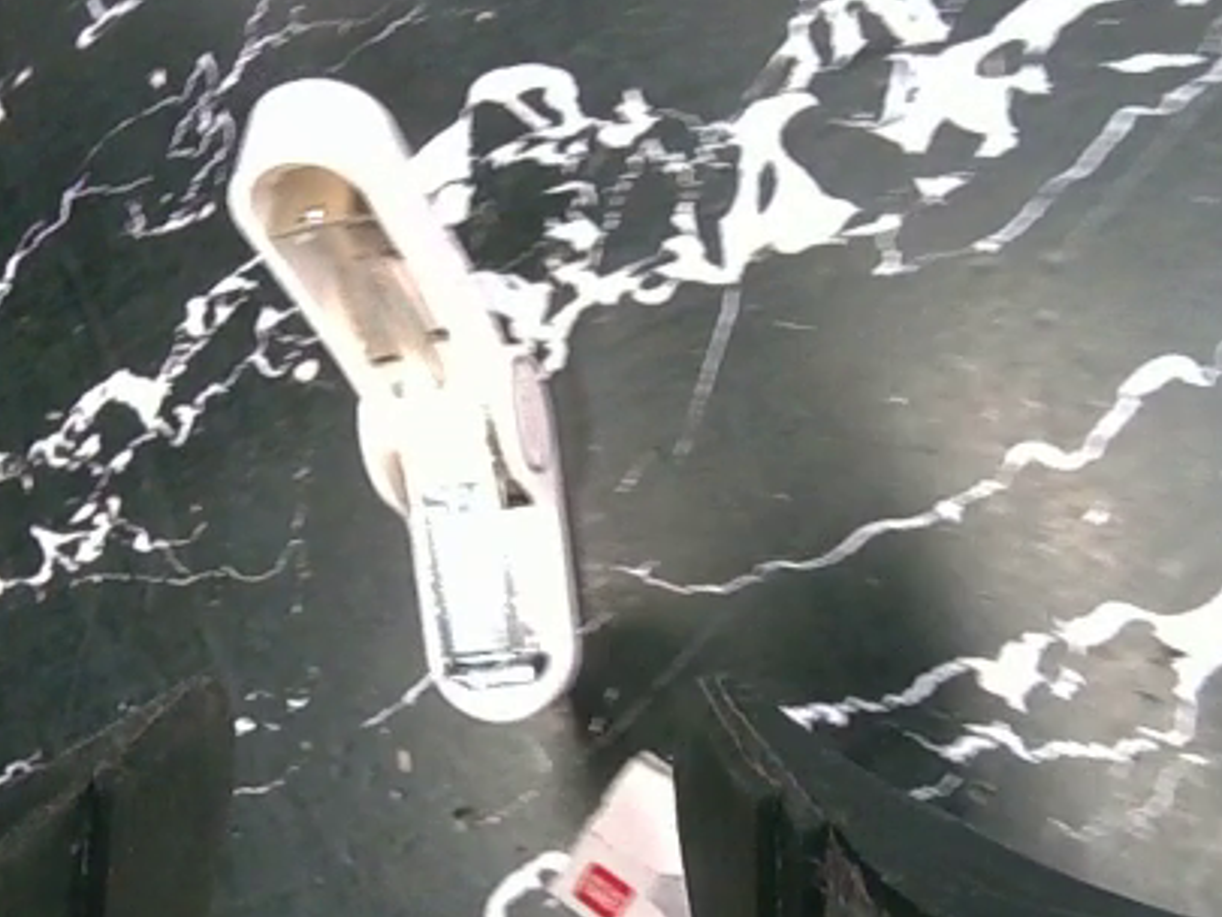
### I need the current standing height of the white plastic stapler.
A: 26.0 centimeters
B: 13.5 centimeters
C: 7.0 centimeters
C

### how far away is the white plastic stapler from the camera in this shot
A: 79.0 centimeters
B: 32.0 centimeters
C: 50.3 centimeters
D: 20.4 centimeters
D

